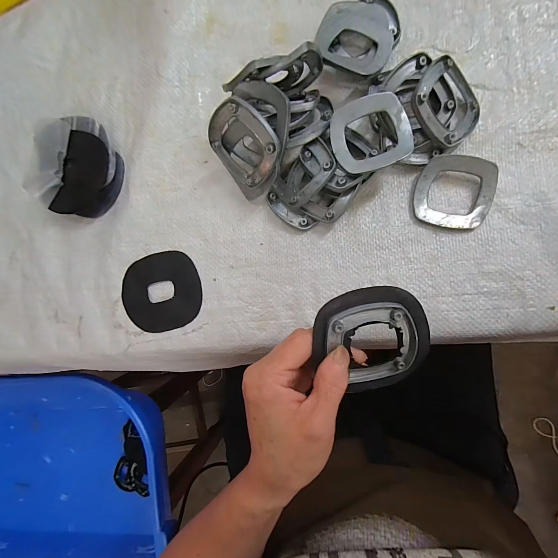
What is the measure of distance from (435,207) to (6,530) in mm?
999

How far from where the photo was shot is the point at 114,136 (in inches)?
12.36

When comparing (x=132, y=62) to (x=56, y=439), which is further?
(x=56, y=439)

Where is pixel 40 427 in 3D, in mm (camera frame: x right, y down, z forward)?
(-504, 317, 602)

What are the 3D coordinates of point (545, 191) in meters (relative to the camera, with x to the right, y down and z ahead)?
(0.221, -0.071, 0.241)

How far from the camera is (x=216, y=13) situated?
0.983 ft

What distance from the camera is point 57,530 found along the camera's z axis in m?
0.571

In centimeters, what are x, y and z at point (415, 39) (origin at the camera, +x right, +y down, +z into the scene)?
(12.2, -21.1, 27.0)

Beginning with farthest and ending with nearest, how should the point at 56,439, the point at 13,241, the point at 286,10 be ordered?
1. the point at 56,439
2. the point at 13,241
3. the point at 286,10

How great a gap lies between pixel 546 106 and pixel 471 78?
0.064 m

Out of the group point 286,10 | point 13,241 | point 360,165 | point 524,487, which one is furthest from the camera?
point 524,487

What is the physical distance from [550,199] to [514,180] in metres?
0.031

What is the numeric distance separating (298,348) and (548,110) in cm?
28.4

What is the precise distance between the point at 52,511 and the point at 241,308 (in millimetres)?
691

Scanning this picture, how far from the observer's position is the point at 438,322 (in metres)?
0.248

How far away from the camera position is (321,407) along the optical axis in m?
0.169

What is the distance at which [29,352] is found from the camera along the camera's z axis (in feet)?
1.036

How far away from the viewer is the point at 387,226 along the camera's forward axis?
0.857 feet

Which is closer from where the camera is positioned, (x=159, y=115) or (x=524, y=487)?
(x=159, y=115)

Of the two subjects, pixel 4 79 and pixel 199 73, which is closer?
pixel 199 73

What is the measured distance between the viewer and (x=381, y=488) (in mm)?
256

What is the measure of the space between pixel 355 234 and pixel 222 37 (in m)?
0.234

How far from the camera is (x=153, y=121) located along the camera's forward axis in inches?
11.86
